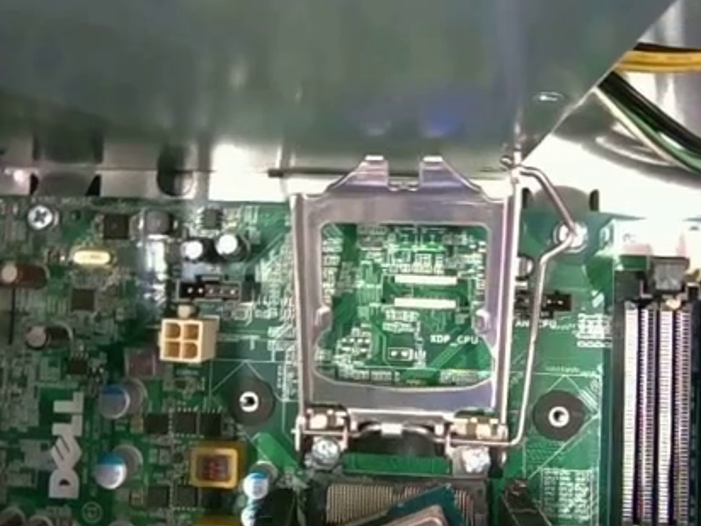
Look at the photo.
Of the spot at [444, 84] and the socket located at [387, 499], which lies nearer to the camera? The spot at [444, 84] is the nearer one.
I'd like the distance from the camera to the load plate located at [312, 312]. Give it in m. Its depth is about 0.151 meters.
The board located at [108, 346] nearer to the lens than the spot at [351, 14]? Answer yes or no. no
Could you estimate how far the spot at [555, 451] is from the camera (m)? Its depth is about 0.161 meters.
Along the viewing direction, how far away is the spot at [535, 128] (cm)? Roughly 11.7 centimeters from the viewpoint.
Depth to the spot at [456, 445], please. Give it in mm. Looks like 160 millimeters.
